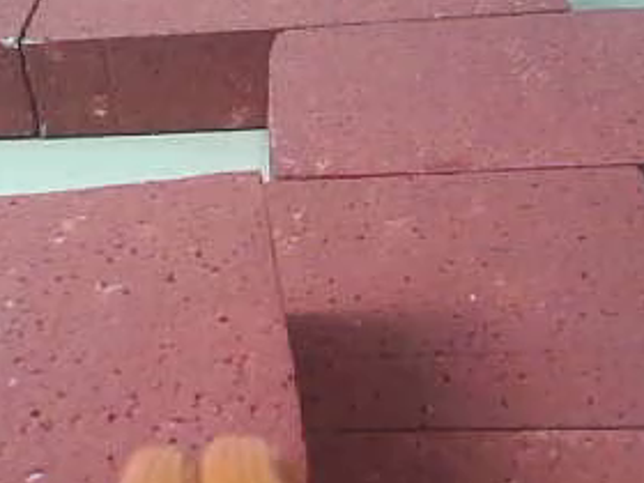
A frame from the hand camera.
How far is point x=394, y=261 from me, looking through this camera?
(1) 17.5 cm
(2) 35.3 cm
2
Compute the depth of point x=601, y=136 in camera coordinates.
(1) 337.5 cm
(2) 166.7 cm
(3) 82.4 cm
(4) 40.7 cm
4
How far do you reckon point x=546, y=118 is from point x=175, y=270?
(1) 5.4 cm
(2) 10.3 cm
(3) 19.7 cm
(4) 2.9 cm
3
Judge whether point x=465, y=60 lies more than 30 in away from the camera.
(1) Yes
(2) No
2
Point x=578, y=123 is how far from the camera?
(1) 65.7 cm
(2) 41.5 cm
2
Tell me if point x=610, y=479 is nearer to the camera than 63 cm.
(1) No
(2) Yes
2
